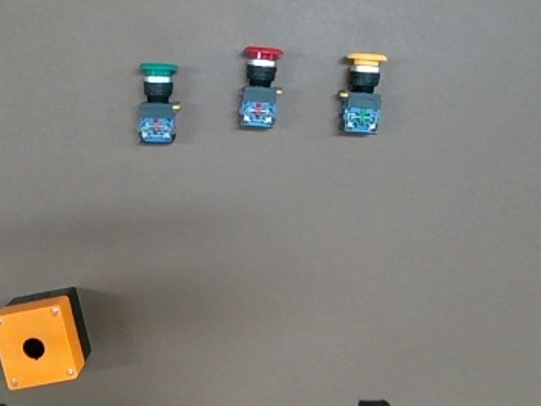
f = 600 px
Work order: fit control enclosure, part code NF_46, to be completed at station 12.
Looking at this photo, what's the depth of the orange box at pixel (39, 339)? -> About 56.7cm
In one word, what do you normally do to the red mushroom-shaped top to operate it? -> Press
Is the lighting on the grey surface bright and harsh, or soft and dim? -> Soft and dim
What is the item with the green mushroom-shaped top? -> A push button switch
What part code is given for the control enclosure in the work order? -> NF_46
